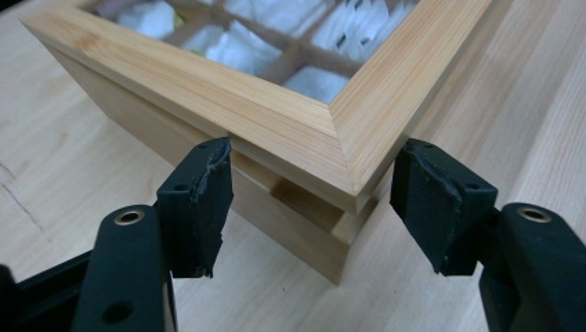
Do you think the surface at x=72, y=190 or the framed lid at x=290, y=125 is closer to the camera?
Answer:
The framed lid at x=290, y=125
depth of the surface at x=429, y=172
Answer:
~82 millimetres
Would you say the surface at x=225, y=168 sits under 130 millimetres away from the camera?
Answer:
Yes
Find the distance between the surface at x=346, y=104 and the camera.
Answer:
~96 millimetres
